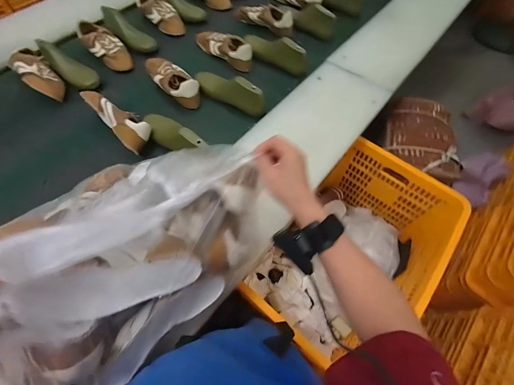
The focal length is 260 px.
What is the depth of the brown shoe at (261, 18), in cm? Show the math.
Opposite edges: (236, 9), (293, 27)
Actual span parallel to the image plane ~ 23.1 cm
Span in the image = sqrt((293 - 236)**2 + (27 - 9)**2) = 60 px
Depth = focal length * actual span / span in the image = 260 * 23.1 / 60 = 100.1 cm
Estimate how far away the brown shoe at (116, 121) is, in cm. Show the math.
Opposite edges: (79, 93), (148, 141)
Actual span parallel to the image plane ~ 23.2 cm
Span in the image = sqrt((148 - 79)**2 + (141 - 93)**2) = 84 px
Depth = focal length * actual span / span in the image = 260 * 23.2 / 84 = 71.8 cm
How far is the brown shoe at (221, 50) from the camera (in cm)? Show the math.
Opposite edges: (196, 34), (251, 65)
Actual span parallel to the image plane ~ 22.6 cm
Span in the image = sqrt((251 - 196)**2 + (65 - 34)**2) = 63 px
Depth = focal length * actual span / span in the image = 260 * 22.6 / 63 = 93.3 cm
